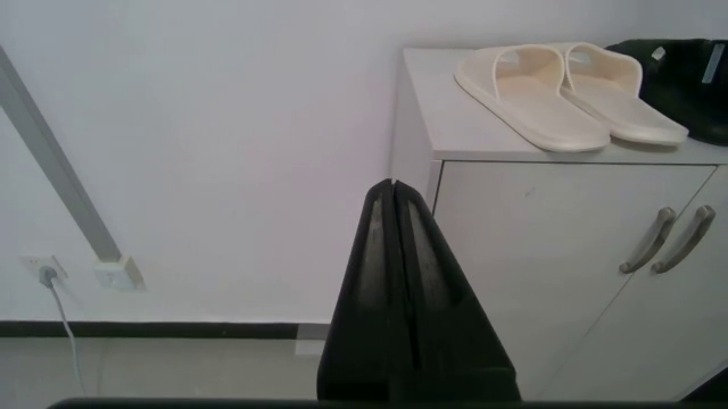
more distant: pixel [19, 170] or pixel [703, 89]:
pixel [19, 170]
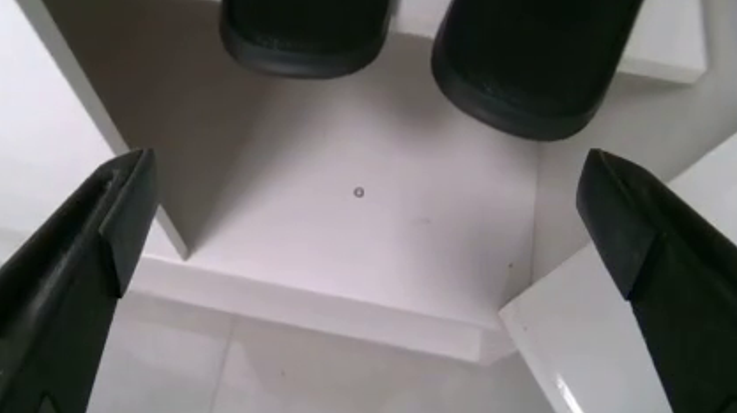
more distant: pixel [50, 346] or pixel [688, 251]:
pixel [688, 251]
